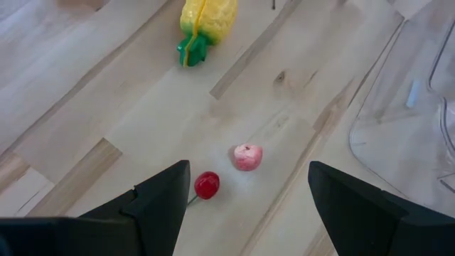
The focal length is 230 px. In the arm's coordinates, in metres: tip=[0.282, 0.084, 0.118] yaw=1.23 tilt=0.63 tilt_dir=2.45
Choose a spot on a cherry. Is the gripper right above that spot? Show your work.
Cherry: at (207, 185)
Where the gripper would land: (213, 177)
Gap right in the image ≈ -0.006 m
Gap up in the image ≈ -0.006 m
Image right, in the arm's axes = (cos(yaw), sin(yaw)) = (cos(1.23), sin(1.23)) = (0.334, 0.942)
Image up, in the arm's axes = (-sin(yaw), cos(yaw)) = (-0.942, 0.334)
Move = gap right × image right + gap up × image up = -0.006 × (0.334, 0.942) + (-0.006) × (-0.942, 0.334) = (0.004, -0.008) m
New position = tip + move = (0.282, 0.084) + (0.004, -0.008) = (0.286, 0.076) m
Distance to move = √(0.004² + (-0.008)²) = 0.009 m
Lined up (within 0.02 m)? 0.009 < 0.02, so yes
